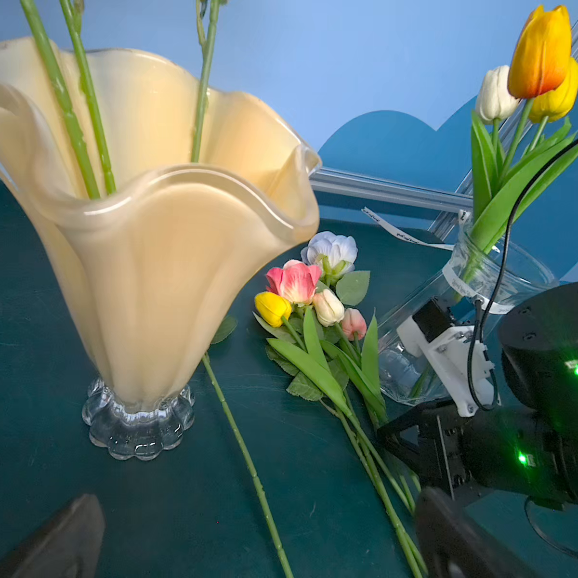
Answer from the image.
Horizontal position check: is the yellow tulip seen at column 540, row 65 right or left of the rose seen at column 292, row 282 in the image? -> right
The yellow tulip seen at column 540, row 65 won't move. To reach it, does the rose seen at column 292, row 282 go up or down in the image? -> up
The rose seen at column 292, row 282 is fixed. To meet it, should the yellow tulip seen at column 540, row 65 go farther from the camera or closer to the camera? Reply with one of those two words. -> farther
